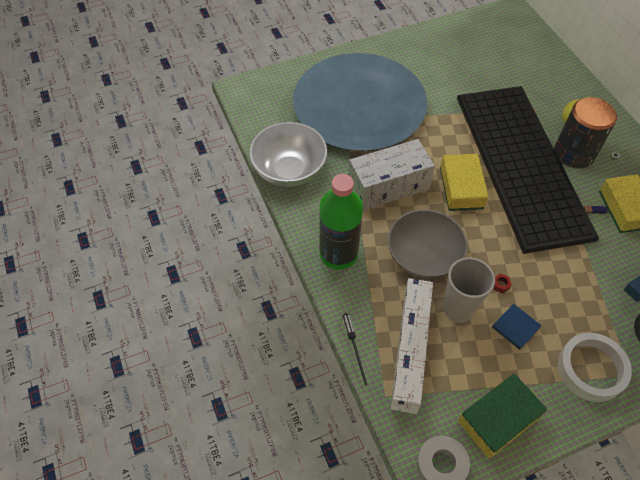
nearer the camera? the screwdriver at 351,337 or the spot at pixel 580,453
the screwdriver at 351,337
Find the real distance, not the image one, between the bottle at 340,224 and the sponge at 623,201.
0.497 m
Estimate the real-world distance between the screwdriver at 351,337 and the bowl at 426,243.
0.214 m
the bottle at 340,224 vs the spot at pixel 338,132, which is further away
the spot at pixel 338,132
